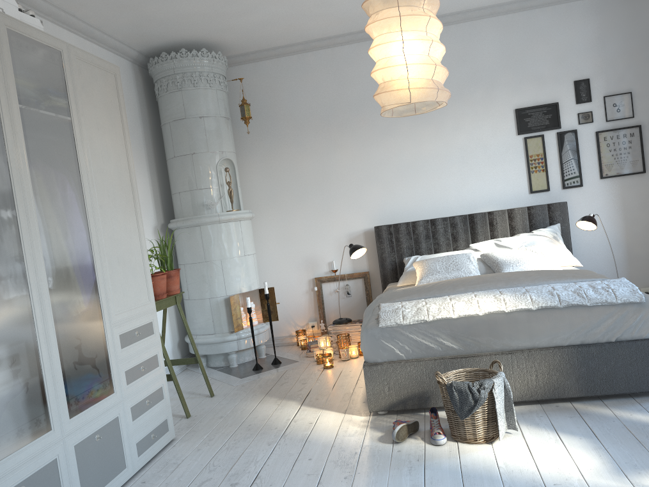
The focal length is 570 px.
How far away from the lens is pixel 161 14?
421cm

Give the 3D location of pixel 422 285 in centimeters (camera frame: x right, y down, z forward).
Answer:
(72, 31, 419)

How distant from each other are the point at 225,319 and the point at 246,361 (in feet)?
1.50

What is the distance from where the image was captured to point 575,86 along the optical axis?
4969mm

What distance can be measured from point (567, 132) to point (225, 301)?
3.34 meters

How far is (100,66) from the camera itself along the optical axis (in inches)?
120

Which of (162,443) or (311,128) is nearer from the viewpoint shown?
(162,443)

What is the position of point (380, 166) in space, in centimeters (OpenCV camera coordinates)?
(53, -72, 531)

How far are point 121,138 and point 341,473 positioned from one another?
2.12 m

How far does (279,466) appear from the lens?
274 cm

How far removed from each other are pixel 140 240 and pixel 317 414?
1.47 m

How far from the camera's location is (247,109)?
5.16m

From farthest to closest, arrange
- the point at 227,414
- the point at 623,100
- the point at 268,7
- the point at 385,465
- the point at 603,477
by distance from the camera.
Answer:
the point at 623,100
the point at 268,7
the point at 227,414
the point at 385,465
the point at 603,477

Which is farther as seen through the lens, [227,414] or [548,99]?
[548,99]

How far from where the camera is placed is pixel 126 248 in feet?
10.1

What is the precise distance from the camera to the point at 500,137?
16.8ft

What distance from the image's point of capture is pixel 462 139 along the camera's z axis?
517 centimetres

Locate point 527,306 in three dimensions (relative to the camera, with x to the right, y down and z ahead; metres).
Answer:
(1.10, 0.34, 3.07)

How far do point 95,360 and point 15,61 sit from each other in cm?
215

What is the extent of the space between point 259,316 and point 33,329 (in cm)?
222

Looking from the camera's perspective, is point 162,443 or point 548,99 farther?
point 548,99

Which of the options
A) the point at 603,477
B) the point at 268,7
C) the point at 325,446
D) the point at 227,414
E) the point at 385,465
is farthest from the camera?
the point at 268,7

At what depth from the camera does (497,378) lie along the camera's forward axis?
269cm
